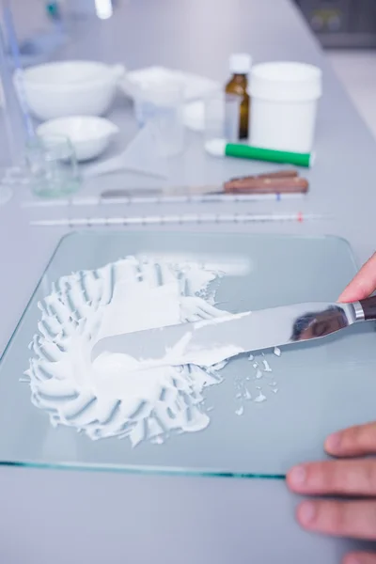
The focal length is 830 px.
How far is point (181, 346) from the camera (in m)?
0.735
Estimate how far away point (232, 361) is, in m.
0.737
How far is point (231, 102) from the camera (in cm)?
106.6
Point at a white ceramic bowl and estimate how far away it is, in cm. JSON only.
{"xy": [69, 88], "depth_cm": 110.2}
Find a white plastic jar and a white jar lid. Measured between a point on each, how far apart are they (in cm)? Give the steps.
White plastic jar: at (284, 105), depth ≈ 100.0 cm
White jar lid: at (286, 82), depth ≈ 98.1 cm
Difference across the image ≈ 2.4 cm
Depth difference = 100.0 - 98.1 = 1.9 cm
Distance = √(difference across the image² + depth difference²) = √(2.4² + 1.9²) = 3.1 cm
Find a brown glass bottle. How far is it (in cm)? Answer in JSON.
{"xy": [241, 89], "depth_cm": 108.3}
